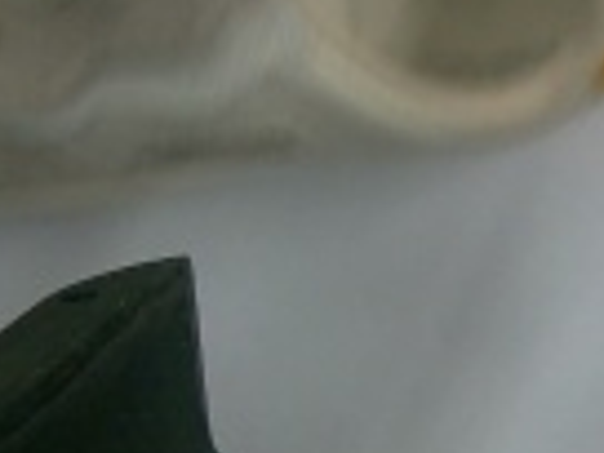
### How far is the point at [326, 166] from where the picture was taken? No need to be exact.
0.18 meters.

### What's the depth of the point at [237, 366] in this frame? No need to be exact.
0.19 meters.

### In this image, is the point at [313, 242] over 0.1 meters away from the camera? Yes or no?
Yes.

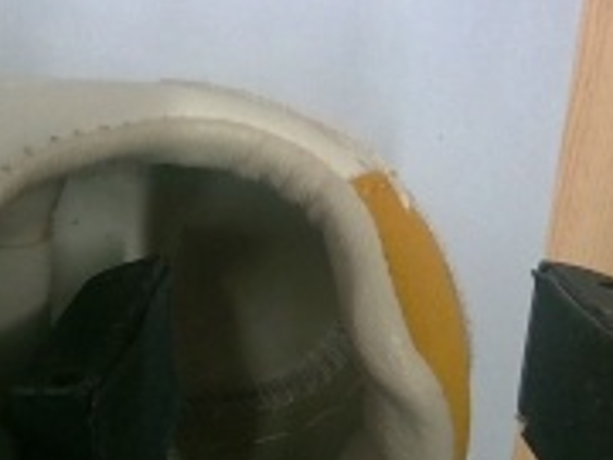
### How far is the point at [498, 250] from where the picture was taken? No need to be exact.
0.14 meters.

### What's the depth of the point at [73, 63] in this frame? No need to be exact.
0.12 meters.

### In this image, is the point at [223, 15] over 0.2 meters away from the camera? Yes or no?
No.

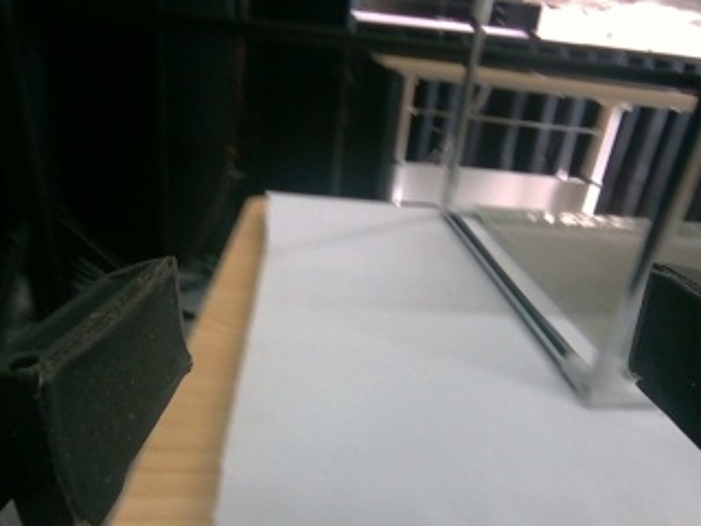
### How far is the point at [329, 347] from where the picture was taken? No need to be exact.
0.23 meters.

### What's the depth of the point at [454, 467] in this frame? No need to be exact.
0.17 meters.

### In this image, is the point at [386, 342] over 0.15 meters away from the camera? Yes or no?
Yes.

